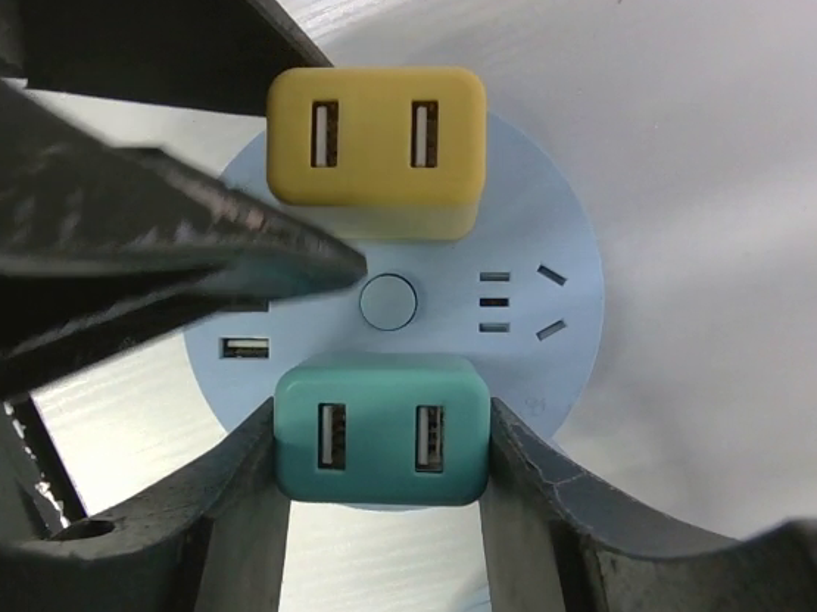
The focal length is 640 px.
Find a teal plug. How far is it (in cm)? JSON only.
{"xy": [382, 414], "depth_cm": 11.6}
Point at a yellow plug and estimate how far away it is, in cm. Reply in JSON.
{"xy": [373, 127], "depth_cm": 11.3}
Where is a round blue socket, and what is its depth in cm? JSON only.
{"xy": [386, 300], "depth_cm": 15.8}
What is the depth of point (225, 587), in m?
0.083
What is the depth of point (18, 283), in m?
0.091
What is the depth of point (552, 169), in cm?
15.7
